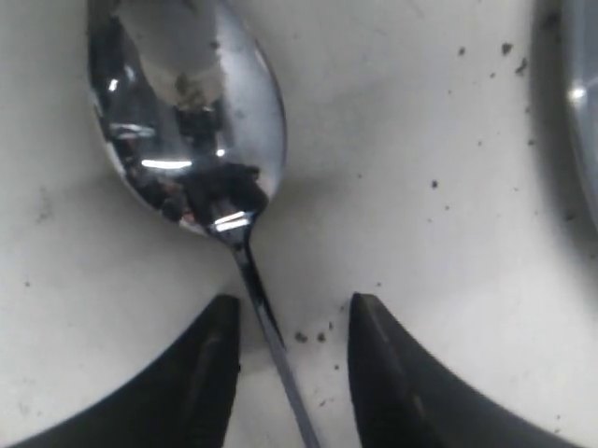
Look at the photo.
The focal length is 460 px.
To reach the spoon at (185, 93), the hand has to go left.
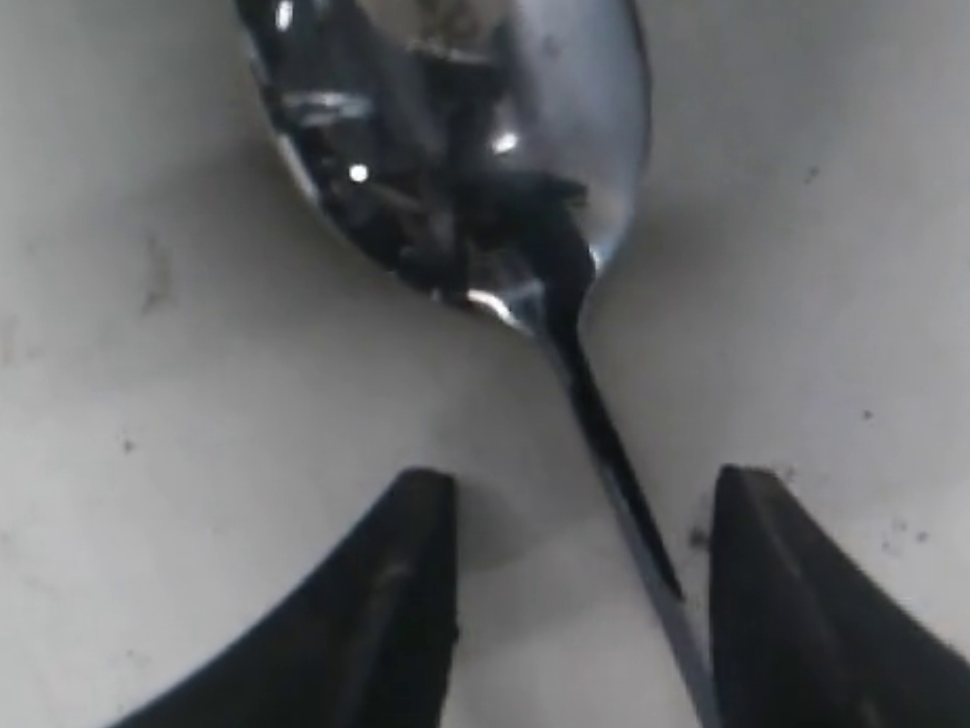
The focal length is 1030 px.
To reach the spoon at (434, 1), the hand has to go left.
